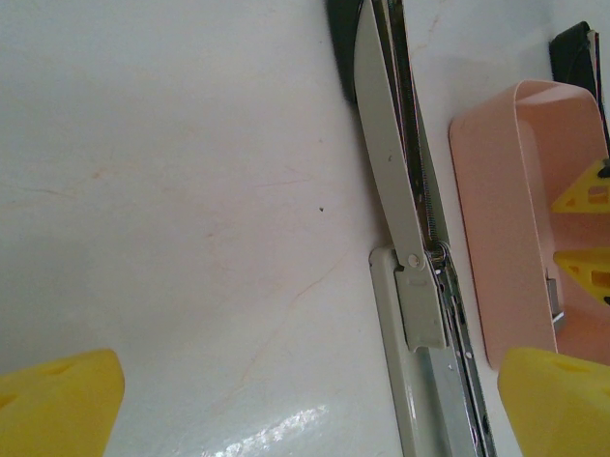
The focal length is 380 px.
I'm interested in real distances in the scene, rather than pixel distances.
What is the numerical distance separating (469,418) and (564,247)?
19.3 cm

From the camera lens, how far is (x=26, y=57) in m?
0.11

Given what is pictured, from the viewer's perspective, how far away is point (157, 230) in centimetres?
13.0

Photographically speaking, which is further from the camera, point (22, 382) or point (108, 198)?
point (108, 198)

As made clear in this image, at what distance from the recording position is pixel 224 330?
14.0 cm

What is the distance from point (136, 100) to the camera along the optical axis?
0.13m

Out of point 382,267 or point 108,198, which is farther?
point 382,267

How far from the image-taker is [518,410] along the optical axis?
87mm

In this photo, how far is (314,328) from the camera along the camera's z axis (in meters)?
0.16

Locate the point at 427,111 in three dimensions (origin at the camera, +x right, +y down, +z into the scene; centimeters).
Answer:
(7.3, -6.9, 22.5)

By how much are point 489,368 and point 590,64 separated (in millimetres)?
271

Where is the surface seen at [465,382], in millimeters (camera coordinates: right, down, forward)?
(72, 69, 170)

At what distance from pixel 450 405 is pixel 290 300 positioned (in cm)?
9.0

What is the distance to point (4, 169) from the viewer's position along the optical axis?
107mm

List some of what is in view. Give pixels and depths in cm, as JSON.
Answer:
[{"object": "pink tray", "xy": [497, 217], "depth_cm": 21.2}]

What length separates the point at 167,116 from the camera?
0.14 meters

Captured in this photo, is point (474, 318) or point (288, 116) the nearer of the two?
point (288, 116)

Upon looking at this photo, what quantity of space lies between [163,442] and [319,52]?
0.17 meters
